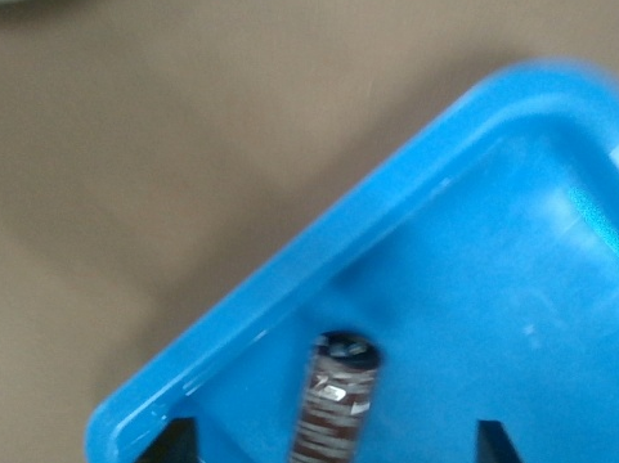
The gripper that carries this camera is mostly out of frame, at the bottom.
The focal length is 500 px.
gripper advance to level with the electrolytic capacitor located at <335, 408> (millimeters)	40
